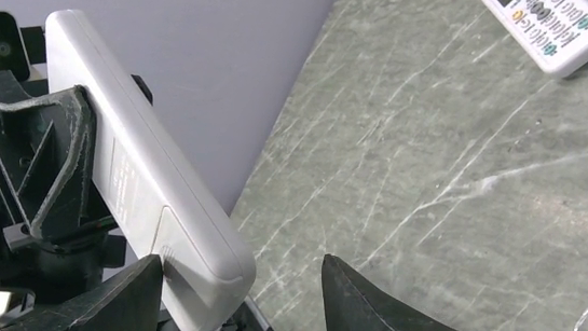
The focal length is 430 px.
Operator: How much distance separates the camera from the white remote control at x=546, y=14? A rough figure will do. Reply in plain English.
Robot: From the lens, the white remote control at x=546, y=14 is about 33 cm away.
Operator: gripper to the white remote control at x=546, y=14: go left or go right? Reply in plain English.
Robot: To center on the white remote control at x=546, y=14, the arm must translate right.
